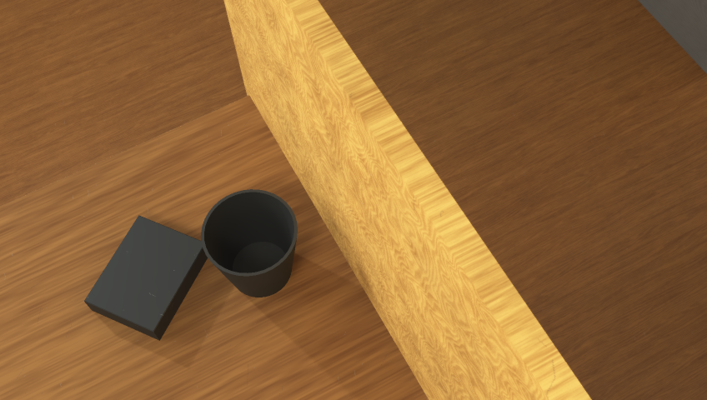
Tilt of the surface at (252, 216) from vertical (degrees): 9
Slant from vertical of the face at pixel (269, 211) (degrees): 9
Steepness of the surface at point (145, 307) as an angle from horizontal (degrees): 0
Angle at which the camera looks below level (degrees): 61
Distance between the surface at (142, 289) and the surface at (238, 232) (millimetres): 108
